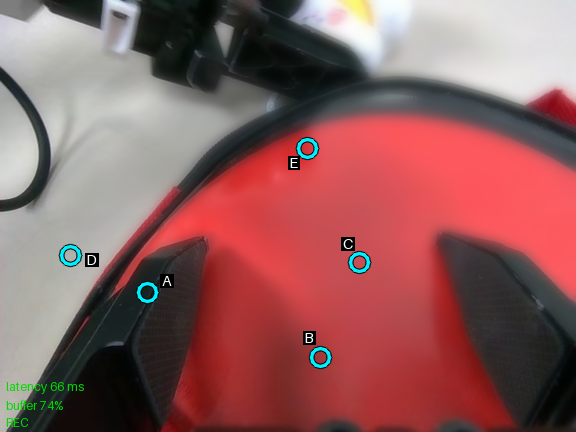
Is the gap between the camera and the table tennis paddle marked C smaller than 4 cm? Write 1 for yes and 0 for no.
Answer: 0
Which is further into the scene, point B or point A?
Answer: point B
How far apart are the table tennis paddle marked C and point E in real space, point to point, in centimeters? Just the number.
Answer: 4.5
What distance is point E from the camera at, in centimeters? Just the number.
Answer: 12.5
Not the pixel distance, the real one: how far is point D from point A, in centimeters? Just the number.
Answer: 9.4
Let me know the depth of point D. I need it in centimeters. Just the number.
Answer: 14.1
